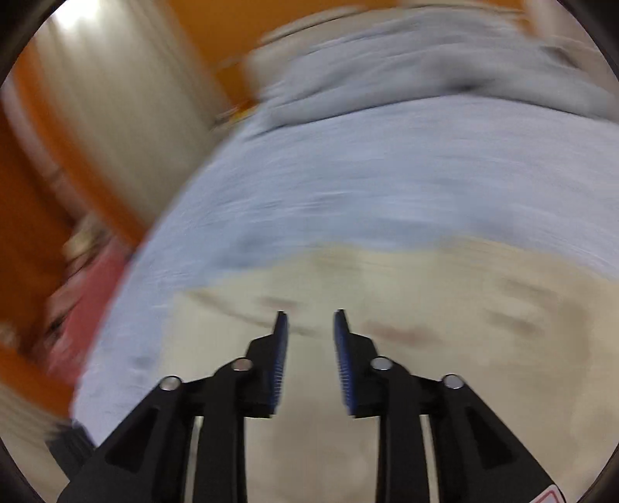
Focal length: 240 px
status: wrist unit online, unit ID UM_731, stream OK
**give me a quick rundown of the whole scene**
A black two-fingered gripper is held open over a blurry, bed-like surface with light blue fabric and a cream cloth in front. Bunched grey-blue fabric sits at the far end, with orange-brown surfaces behind it. There's also some pinkish-red material off to the left.

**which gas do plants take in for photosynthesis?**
Carbon dioxide

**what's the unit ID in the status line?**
The unit ID is UM_731.

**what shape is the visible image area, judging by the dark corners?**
Round, cut off at the edges

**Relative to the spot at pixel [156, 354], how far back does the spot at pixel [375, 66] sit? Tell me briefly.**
267 millimeters behind.

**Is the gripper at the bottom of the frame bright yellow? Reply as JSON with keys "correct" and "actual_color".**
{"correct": false, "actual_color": "black"}

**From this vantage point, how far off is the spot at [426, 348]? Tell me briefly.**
Somewhere near 140 millimeters.

